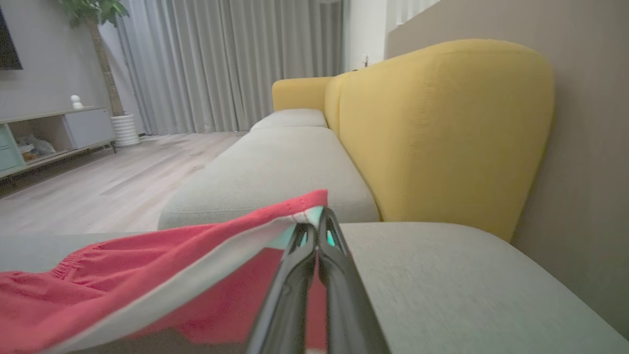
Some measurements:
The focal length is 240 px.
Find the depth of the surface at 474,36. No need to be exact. That's 0.7 metres.
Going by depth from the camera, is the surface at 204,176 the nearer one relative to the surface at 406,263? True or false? False.
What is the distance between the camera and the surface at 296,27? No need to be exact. I'd estimate 3.1 metres.
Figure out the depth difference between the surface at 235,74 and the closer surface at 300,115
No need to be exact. Approximately 1.3 metres.
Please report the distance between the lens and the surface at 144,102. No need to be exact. I'd estimate 3.4 metres.
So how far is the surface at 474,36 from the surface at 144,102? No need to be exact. It comes to 4.1 metres.
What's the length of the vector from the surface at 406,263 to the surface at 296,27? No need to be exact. Roughly 3.6 metres.
